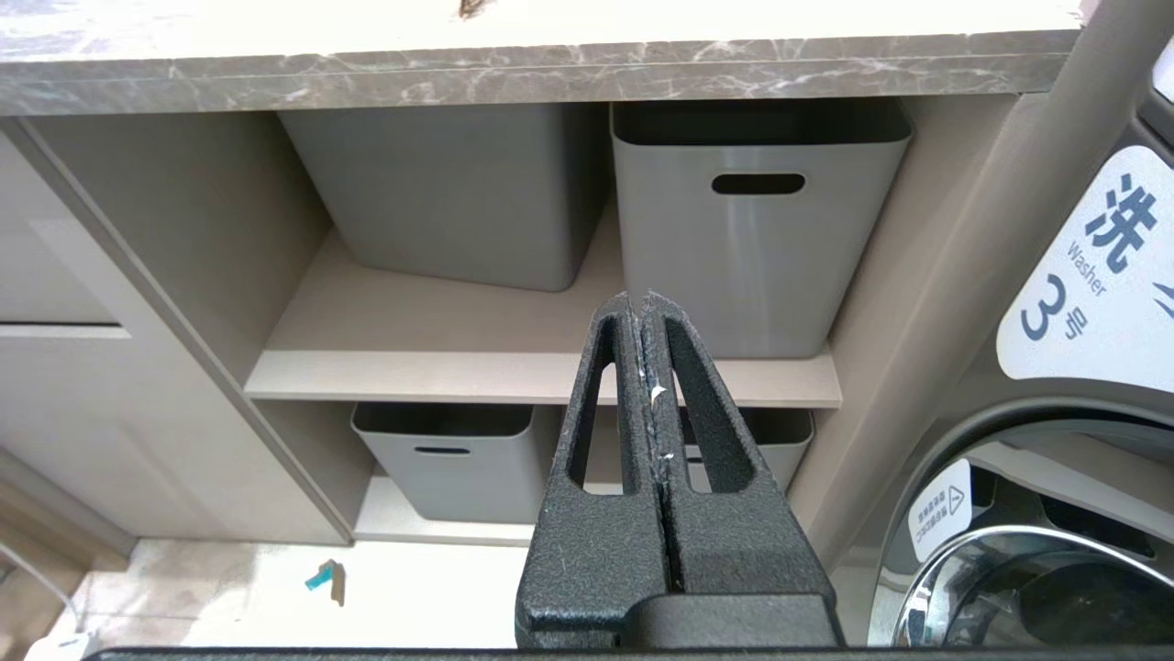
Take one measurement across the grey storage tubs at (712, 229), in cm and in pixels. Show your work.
Physical size ≈ 23.5 cm
Edge pixels: (621, 231), (872, 228)
Apparent size = √((872 − 621)² + (231 − 228)²) = 251 px
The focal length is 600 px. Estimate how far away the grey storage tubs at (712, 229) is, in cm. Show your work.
Depth = focal length × physical size ÷ apparent size = 600 × 23.5 ÷ 251 = 56.2 cm
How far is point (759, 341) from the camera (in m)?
0.690
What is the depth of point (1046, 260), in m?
0.358
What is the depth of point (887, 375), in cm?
57.5
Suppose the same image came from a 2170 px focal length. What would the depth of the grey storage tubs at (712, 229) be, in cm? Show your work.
Depth = focal length × physical size ÷ apparent size = 2170 × 23.5 ÷ 251 = 203.2 cm
